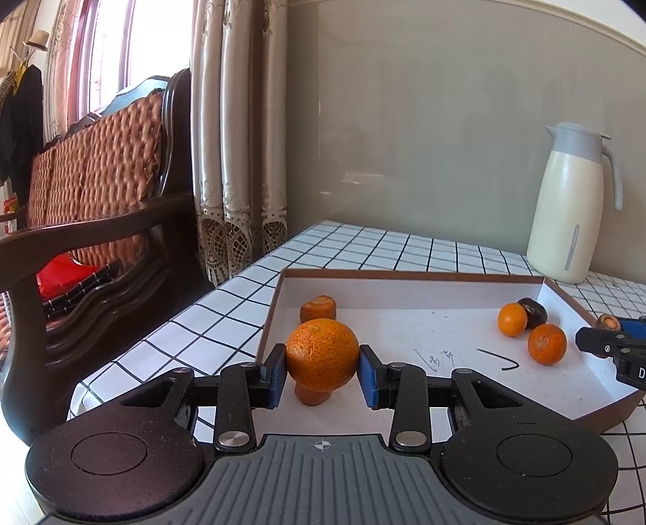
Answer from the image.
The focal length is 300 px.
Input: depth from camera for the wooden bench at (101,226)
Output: Around 43.4 centimeters.
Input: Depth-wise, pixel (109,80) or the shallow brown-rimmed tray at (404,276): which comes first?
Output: The shallow brown-rimmed tray at (404,276).
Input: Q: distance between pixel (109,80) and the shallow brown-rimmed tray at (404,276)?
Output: Around 189.3 centimeters.
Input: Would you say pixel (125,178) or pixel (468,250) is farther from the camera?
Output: Pixel (125,178).
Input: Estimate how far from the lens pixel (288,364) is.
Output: Around 13.9 centimeters.
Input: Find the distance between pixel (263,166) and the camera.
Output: Around 60.2 centimeters.
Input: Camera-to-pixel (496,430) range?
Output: Around 5.8 centimeters.
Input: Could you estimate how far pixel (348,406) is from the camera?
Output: Around 20.9 centimeters.
